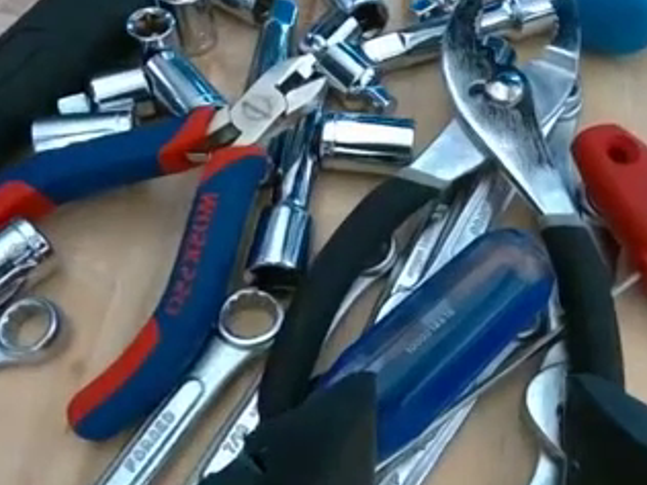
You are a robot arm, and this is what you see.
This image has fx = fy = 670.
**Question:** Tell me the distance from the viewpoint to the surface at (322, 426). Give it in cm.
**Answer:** 8.2cm.

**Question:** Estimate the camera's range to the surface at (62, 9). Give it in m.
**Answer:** 0.207m.

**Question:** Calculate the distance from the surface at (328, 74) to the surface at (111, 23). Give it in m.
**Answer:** 0.066m.

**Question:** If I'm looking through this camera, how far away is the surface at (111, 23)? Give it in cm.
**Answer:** 21.0cm.

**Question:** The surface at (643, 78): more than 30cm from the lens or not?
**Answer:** No.

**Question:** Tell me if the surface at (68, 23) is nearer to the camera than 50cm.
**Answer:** Yes.

